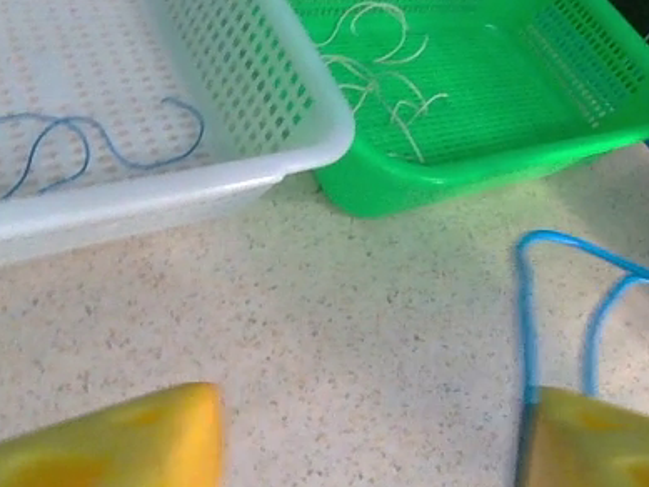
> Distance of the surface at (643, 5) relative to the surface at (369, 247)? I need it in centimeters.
approx. 47.2 centimeters
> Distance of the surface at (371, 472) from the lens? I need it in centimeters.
approx. 37.9 centimeters
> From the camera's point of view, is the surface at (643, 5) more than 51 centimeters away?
yes
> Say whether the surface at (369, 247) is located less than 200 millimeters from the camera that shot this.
no
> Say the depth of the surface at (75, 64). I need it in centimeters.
approx. 45.6 centimeters
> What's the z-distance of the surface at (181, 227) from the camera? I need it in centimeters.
approx. 42.3 centimeters
